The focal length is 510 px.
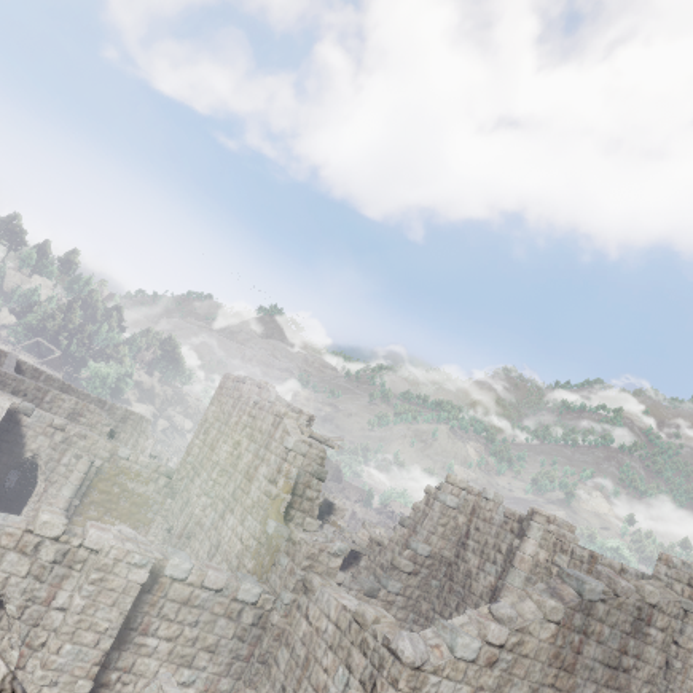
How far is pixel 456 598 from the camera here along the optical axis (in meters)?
22.2

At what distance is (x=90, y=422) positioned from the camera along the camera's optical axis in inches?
1118

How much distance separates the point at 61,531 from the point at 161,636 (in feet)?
12.9

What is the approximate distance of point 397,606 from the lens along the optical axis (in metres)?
22.5

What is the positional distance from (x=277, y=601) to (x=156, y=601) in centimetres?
348

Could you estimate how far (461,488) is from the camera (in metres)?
23.8

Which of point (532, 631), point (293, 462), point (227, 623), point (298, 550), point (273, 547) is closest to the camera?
point (532, 631)

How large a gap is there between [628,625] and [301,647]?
8.85m

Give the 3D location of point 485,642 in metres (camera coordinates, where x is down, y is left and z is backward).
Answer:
(6.75, -3.07, -12.14)

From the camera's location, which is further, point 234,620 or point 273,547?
point 273,547

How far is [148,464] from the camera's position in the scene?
26.5 metres

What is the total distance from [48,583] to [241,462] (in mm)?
10774

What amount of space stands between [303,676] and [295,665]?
487 mm

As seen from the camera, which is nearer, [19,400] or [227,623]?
[227,623]

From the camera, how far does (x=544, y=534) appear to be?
2028 centimetres

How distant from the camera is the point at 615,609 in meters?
14.5

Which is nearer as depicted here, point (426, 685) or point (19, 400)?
point (426, 685)

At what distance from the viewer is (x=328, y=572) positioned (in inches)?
605

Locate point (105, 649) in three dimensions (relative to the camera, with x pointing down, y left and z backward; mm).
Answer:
(7371, 5884, -12280)

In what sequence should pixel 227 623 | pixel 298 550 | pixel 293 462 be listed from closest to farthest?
1. pixel 227 623
2. pixel 298 550
3. pixel 293 462

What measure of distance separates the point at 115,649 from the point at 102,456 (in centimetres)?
1433

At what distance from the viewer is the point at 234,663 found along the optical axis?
14.3 m

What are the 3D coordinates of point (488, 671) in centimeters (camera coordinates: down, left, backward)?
(743, -316, -1222)
